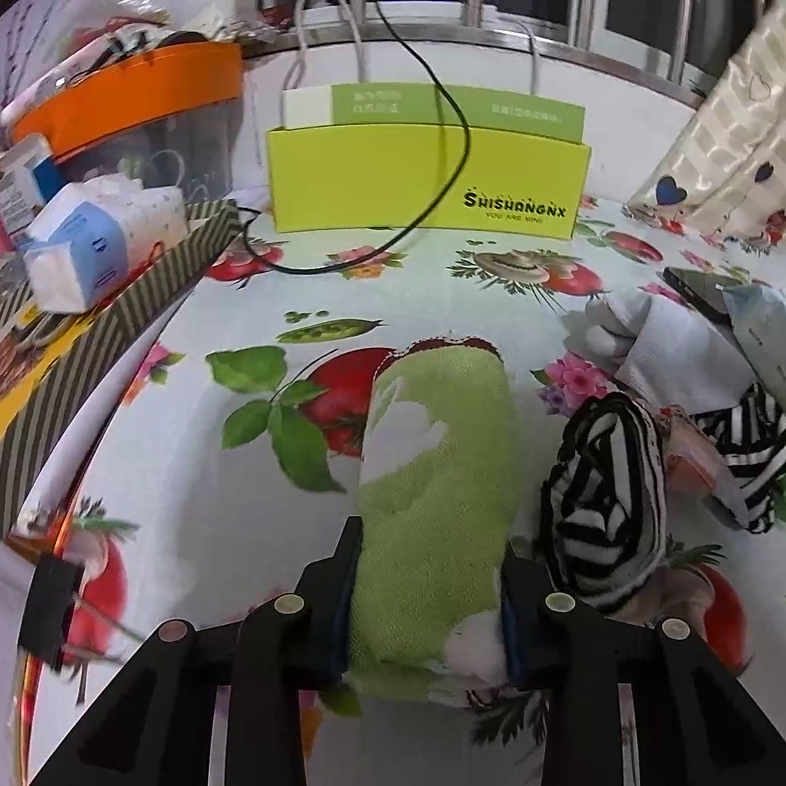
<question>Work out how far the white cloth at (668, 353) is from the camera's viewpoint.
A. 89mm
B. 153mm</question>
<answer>B</answer>
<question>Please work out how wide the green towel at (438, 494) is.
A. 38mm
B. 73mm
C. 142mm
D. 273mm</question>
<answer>A</answer>
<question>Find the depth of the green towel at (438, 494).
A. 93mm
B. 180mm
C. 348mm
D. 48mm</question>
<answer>A</answer>
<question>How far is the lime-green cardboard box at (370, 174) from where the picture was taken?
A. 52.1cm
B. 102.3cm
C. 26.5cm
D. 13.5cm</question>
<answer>C</answer>
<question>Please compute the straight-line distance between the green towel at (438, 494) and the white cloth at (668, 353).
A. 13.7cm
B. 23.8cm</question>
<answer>A</answer>
